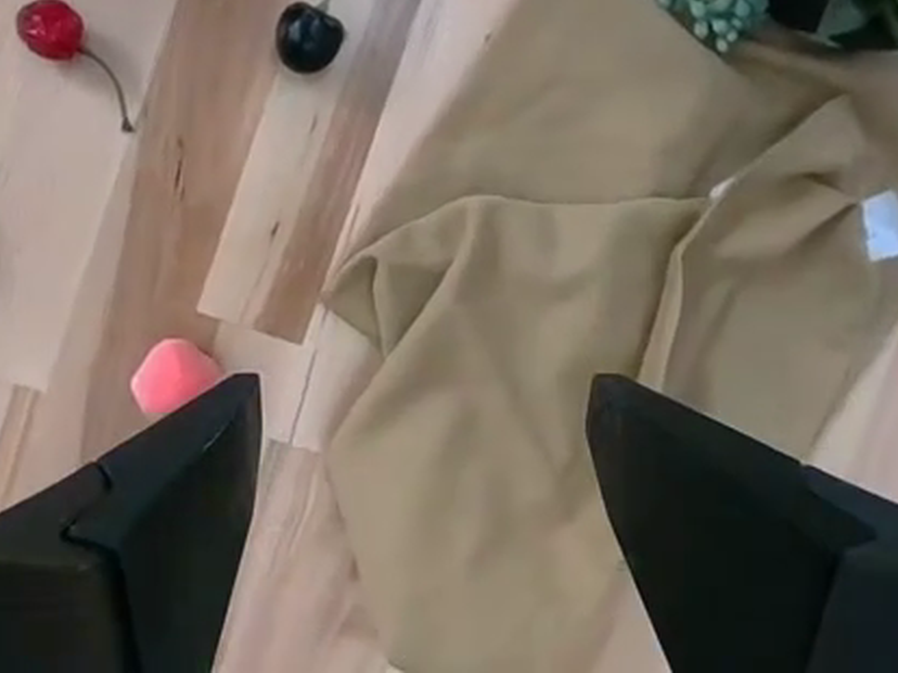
Someone named the side of the red cherry at (50, 29) that the dark cherry at (309, 40) is on and got it wrong. Which side did they name, right or left?
Answer: left
If the gripper closed right now aiming at the red cherry at (50, 29), on which side of the gripper, from the camera's view, would the red cherry at (50, 29) be left behind, right or left?
Answer: left
